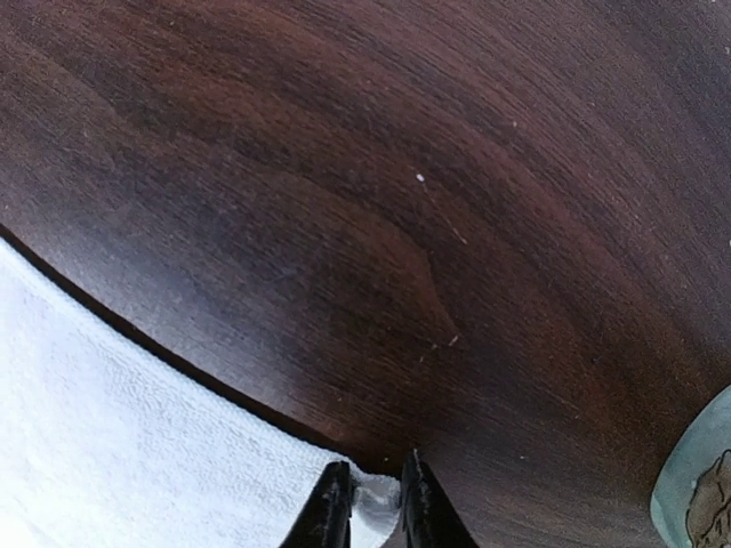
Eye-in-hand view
Query: Along the viewing direction, how far away is the point at [174, 434]? Answer in cm. No need to be exact.
Result: Its depth is about 9 cm.
Query: Along the viewing direction, how far away is the point at [497, 530]? Answer in cm. No need to be exact.
Result: Its depth is about 10 cm.
Query: Along the viewing direction, how far away is the point at [623, 34]? Answer in cm. No need to be exact.
Result: Its depth is about 7 cm.
